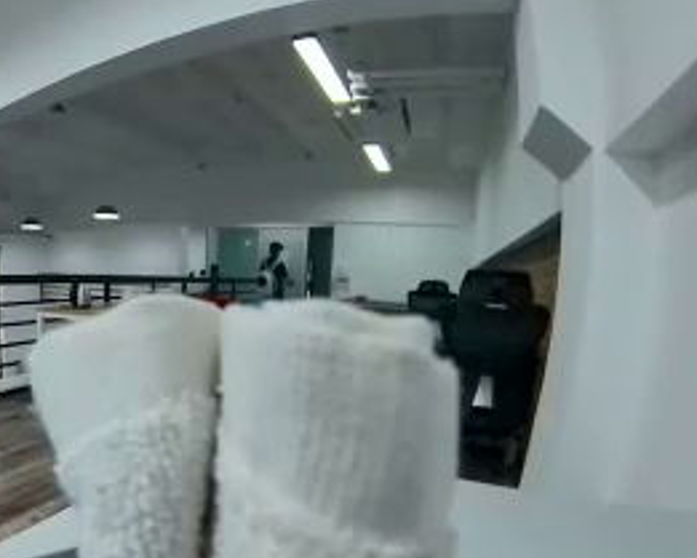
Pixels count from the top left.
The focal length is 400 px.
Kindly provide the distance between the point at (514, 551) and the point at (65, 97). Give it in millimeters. 2896
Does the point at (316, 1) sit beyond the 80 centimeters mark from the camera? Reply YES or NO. YES.
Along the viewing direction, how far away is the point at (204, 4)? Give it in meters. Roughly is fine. 1.60
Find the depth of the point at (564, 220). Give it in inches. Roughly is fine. 60
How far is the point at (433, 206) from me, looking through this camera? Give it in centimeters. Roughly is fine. 578
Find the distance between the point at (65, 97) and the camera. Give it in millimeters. 2015
